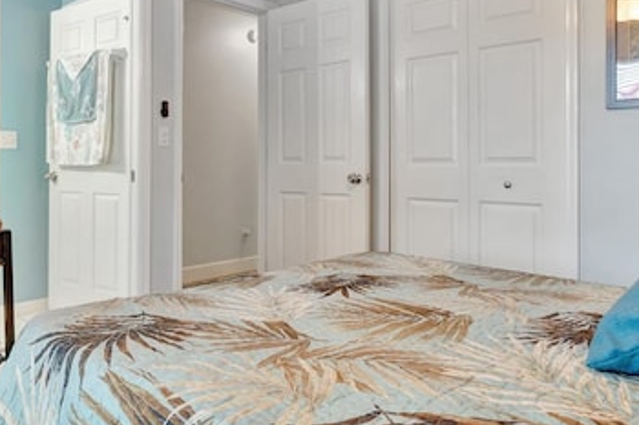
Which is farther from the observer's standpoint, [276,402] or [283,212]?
[283,212]

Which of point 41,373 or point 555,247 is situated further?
point 555,247

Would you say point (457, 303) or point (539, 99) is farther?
point (539, 99)

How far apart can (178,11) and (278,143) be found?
114 cm

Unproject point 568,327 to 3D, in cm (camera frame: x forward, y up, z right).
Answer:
(144, -26, 55)

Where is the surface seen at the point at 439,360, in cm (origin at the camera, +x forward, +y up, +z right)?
(117, -28, 22)

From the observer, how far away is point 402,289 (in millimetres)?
1782

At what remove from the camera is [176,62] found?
318cm

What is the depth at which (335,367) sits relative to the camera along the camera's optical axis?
1.10 m

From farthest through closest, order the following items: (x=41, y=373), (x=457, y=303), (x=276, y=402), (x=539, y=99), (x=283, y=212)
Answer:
(x=283, y=212), (x=539, y=99), (x=457, y=303), (x=41, y=373), (x=276, y=402)

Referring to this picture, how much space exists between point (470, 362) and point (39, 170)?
341 cm

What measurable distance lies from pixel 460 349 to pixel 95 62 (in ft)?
9.01

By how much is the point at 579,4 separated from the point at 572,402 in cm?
237

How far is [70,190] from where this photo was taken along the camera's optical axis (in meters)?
3.44

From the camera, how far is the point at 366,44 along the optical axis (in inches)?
133

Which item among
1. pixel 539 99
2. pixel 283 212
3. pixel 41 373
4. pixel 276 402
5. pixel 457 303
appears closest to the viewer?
pixel 276 402

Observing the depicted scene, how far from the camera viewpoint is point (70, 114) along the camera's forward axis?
3305 millimetres

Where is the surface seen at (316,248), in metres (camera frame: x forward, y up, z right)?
(3.68, -0.22, -0.04)

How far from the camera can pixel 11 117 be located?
3.49 m

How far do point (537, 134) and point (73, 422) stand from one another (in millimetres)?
2589

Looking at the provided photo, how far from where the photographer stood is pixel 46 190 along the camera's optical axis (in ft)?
12.2

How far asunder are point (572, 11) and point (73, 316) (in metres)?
2.62

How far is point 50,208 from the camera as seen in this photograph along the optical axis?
11.9 ft
